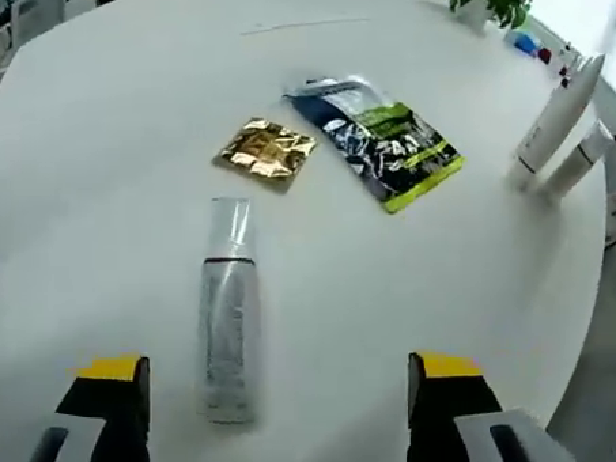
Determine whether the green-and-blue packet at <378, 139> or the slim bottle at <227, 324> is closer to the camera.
slim bottle
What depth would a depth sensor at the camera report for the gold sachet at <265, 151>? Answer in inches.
8.7
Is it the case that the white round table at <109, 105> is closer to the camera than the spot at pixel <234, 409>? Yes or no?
no
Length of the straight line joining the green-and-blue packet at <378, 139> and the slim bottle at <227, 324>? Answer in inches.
7.8
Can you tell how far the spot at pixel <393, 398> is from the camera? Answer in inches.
5.8
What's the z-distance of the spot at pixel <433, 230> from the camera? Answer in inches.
8.2
